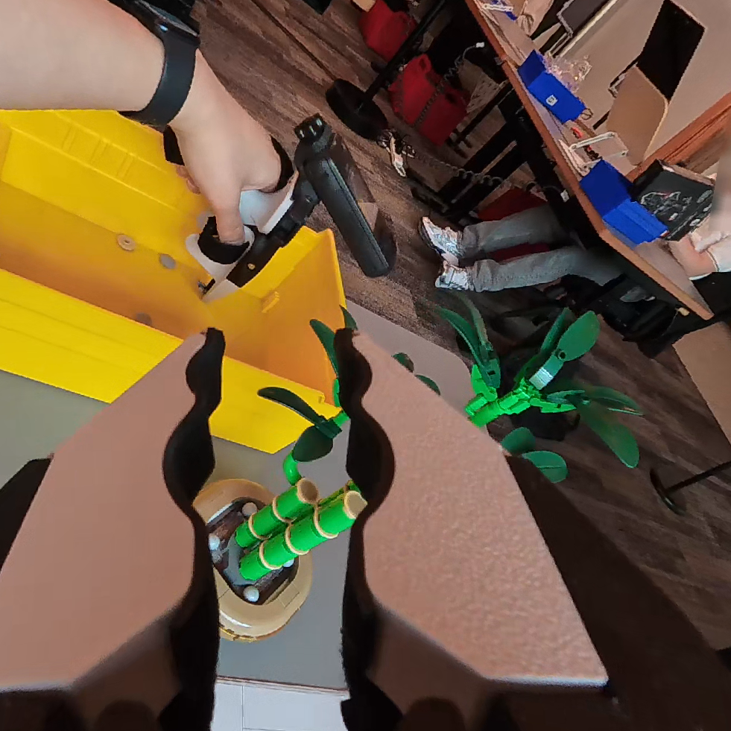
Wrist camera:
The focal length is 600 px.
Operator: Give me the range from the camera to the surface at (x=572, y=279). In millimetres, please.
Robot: about 2722 millimetres
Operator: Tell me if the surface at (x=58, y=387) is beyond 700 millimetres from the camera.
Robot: no
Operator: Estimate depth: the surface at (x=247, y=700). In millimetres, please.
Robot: about 365 millimetres
